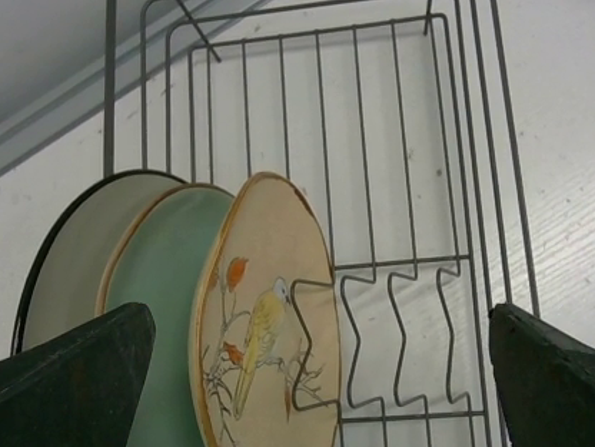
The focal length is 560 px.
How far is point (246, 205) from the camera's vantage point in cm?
29.9

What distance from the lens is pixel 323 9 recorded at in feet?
1.550

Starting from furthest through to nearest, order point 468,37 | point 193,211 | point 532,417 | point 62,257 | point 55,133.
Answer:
1. point 55,133
2. point 468,37
3. point 193,211
4. point 62,257
5. point 532,417

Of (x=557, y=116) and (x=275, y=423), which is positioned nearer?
(x=275, y=423)

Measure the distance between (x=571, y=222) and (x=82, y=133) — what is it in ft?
1.323

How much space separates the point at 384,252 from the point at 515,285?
0.100 metres

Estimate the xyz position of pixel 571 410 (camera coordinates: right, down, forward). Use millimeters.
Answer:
(47, 32, 92)

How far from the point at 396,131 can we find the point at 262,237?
0.561 feet

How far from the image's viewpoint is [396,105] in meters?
0.443

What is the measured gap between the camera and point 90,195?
0.276 metres

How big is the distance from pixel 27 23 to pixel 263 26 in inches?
7.54

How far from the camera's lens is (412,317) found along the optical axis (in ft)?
1.334

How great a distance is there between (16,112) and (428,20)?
0.373 m

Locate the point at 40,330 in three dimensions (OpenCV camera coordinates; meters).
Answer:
(-0.106, 0.044, 0.237)

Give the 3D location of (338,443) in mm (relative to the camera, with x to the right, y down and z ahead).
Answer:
(29, 157, 392)

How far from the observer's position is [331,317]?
1.296 ft

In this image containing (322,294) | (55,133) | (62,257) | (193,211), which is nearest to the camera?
(62,257)

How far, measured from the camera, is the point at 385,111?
1.456ft

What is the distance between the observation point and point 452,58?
1.450 ft

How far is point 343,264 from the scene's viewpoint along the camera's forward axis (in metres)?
0.424

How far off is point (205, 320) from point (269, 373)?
84 millimetres

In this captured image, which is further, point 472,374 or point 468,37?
point 468,37
